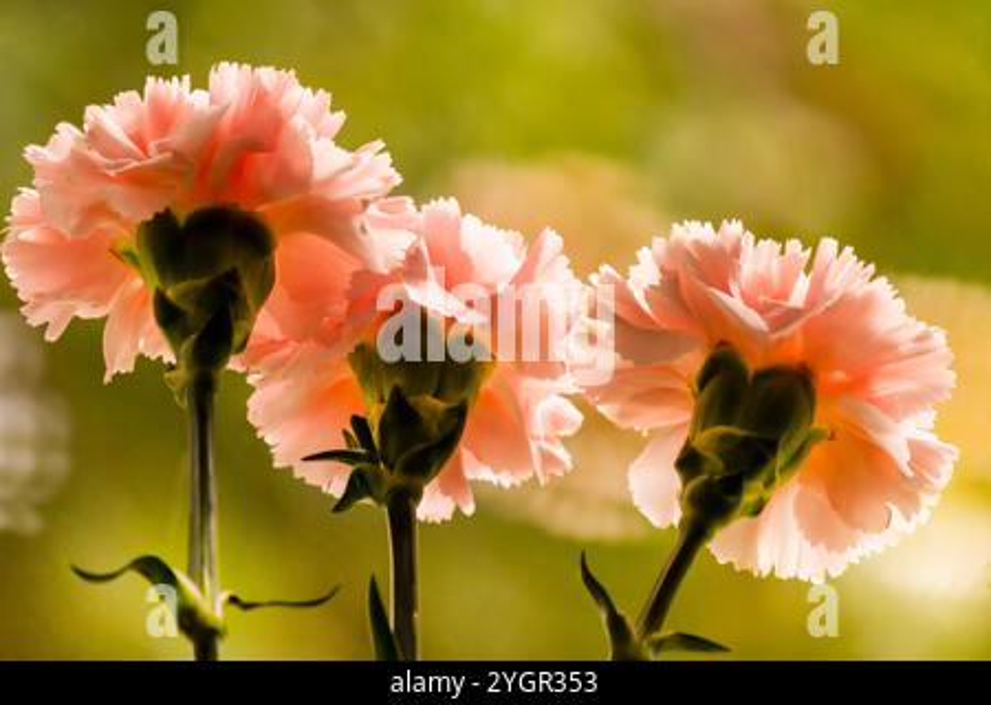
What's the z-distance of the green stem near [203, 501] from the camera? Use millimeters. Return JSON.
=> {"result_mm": 361}
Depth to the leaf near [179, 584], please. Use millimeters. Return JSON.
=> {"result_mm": 355}
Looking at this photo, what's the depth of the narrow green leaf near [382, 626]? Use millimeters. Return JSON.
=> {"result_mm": 368}
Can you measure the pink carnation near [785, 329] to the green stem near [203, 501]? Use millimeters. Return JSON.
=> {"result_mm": 98}
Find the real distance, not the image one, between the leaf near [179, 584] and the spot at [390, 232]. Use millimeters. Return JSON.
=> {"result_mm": 70}
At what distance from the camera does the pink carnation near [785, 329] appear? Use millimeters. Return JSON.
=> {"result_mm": 391}
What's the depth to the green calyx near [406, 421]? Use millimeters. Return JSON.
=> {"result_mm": 391}
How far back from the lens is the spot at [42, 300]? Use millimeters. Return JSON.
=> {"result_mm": 405}
